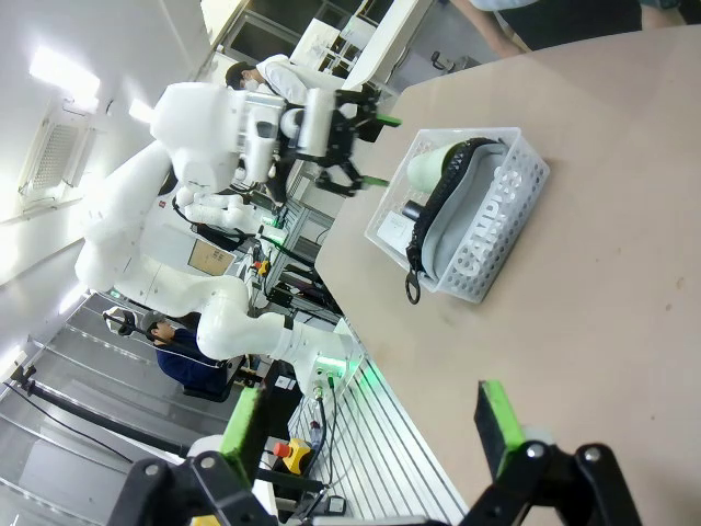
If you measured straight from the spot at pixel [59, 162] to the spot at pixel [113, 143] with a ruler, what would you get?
It's about 105.6 cm.
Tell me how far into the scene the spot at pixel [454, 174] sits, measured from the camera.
The camera is 45.7 cm from the spot at pixel [454, 174].
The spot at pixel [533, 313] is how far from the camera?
Around 38.4 cm.
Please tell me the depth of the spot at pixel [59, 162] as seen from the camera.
I'd estimate 236.1 cm.
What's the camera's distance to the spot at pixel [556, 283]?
Roughly 37.1 cm from the viewpoint.
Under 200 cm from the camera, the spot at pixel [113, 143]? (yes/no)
No
